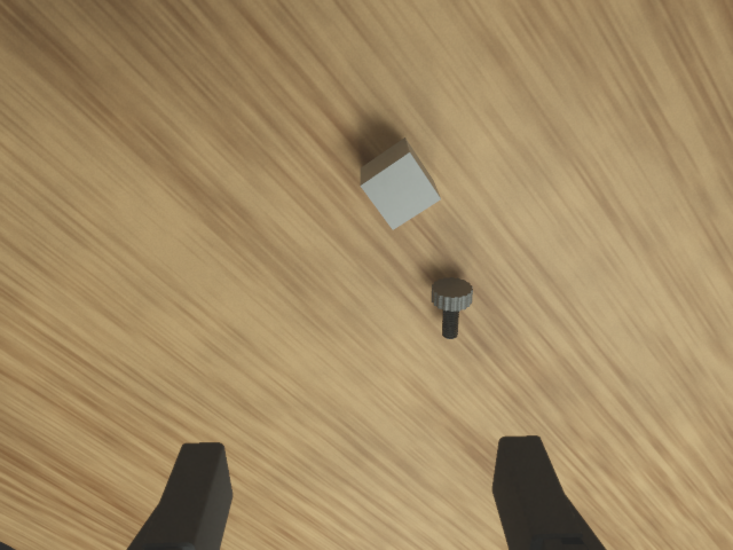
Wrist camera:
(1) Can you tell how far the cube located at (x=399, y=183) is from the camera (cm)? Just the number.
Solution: 20.3
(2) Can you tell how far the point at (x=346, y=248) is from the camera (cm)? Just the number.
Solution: 24.2
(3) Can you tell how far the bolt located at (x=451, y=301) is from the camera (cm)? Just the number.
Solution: 23.4
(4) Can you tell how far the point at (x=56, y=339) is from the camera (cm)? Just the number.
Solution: 26.5
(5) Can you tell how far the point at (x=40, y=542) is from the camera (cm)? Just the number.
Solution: 34.3
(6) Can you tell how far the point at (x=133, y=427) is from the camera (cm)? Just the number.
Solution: 29.5
